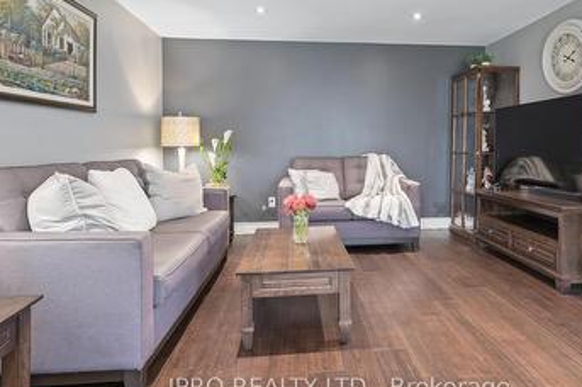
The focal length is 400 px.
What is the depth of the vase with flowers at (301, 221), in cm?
265.8
